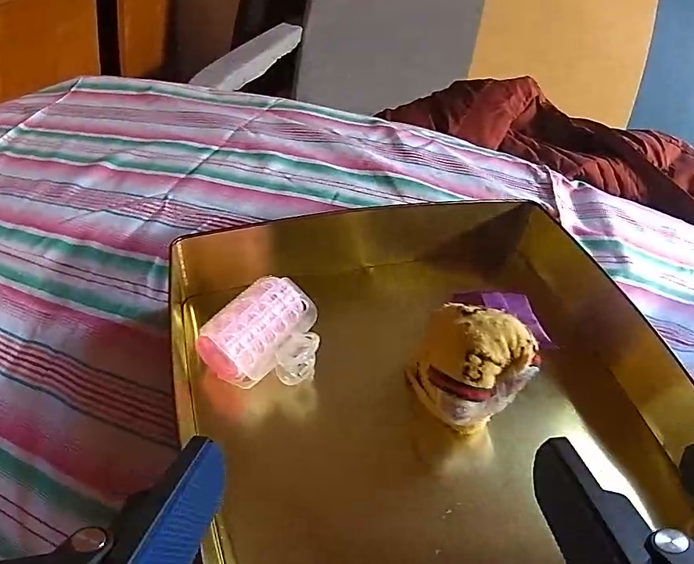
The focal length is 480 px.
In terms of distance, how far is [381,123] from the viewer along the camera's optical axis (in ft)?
1.821

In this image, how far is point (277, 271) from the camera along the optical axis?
1.091 feet

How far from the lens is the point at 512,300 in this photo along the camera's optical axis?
0.989ft

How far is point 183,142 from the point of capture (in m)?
0.491

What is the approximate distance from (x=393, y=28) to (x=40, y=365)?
95.3cm

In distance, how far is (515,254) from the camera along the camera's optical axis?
1.243 ft

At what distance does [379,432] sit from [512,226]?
0.202m

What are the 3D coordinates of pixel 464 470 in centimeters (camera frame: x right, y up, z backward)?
(6.3, -10.2, -24.2)

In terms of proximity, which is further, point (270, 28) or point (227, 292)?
point (270, 28)

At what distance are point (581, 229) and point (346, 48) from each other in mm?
750

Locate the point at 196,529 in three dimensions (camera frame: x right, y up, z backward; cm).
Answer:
(-3.5, -5.5, -9.5)

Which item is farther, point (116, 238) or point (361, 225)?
point (116, 238)

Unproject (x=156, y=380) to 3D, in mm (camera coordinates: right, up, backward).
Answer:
(-115, -58, -270)

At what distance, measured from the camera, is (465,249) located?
0.370 meters

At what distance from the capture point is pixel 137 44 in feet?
3.558

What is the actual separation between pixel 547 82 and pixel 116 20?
1.028 m

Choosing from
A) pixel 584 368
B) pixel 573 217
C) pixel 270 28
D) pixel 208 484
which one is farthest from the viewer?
pixel 270 28

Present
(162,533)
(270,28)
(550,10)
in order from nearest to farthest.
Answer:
(162,533)
(550,10)
(270,28)

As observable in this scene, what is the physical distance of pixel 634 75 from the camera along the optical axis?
0.850m

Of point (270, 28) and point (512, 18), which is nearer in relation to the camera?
point (512, 18)

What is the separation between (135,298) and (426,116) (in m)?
0.478

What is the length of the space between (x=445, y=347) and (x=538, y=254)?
169 mm

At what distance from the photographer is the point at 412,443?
0.828ft
